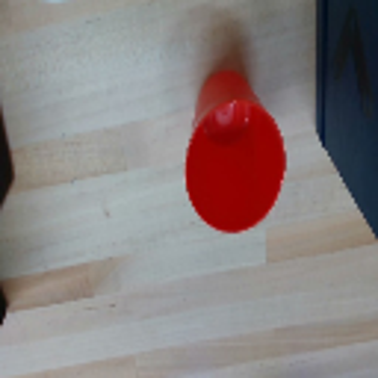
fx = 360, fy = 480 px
does the camera sit more than 80 cm from the point at (x=267, y=231) Answer: Nope.
Which has the lower depth value, the point at (x=213, y=358) or the point at (x=110, y=158)? Use a full sentence. Answer: Between the point at (x=213, y=358) and the point at (x=110, y=158), the one more in the foreground is the point at (x=110, y=158).
Is distance camera to the red cup at (x=234, y=160) smaller than 45 cm? Answer: Yep.
Estimate, in the real 3D scene, the distance from the point at (x=110, y=158) to the red cup at (x=234, y=160). Use a full sentence. Answer: A straight line from the point at (x=110, y=158) to the red cup at (x=234, y=160) would be 11.8 cm long.
Which is closer to where the photo was taken from, the point at (x=80, y=78) or the point at (x=34, y=293)? Use a full sentence. Answer: Of the point at (x=80, y=78) and the point at (x=34, y=293), the one in front from the camera's view is the point at (x=80, y=78).
What's the range from the camera to the point at (x=134, y=178)? Use a full sentence. Answer: From the lens, the point at (x=134, y=178) is about 35.5 cm away.
how far the point at (x=34, y=293) from the point at (x=22, y=199)
Use a full sentence. Answer: The real-world distance between the point at (x=34, y=293) and the point at (x=22, y=199) is approximately 9.1 cm.
